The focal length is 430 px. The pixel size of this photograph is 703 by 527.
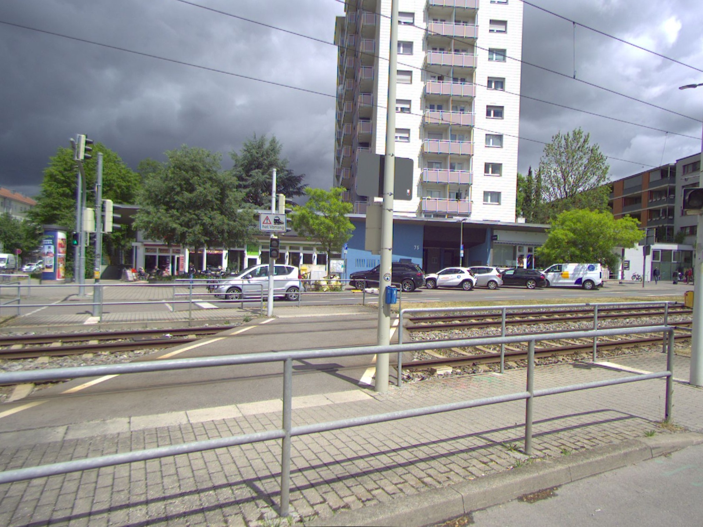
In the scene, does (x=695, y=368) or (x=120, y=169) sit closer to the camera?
(x=695, y=368)

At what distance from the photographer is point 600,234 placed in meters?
35.4

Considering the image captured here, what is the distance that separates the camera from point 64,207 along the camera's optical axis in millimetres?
41216

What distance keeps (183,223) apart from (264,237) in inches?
420

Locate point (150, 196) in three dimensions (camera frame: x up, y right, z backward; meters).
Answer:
(4.25, -13.40, -28.78)

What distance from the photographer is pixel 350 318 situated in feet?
38.4

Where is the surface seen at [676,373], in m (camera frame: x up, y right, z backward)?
(-1.53, 4.70, -6.25)

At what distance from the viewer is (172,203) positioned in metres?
28.9

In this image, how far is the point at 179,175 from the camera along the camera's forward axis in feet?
92.6

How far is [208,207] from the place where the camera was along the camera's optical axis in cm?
2875

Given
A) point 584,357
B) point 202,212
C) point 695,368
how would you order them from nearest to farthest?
point 695,368 < point 584,357 < point 202,212

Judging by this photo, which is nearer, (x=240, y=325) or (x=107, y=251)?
(x=240, y=325)

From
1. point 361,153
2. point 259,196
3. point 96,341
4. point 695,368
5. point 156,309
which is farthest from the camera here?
point 259,196

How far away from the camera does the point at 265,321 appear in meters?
10.9

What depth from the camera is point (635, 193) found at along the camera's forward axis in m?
71.5

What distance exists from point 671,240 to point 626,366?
65594 millimetres

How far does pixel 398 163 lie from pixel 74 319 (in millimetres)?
9029

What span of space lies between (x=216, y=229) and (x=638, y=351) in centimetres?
2665

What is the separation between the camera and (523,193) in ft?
223

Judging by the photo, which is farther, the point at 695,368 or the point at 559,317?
the point at 559,317

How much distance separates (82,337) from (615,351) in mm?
10463

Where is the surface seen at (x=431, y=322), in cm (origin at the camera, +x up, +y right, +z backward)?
(-149, 212, -1143)

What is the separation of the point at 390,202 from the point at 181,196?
25.5 metres
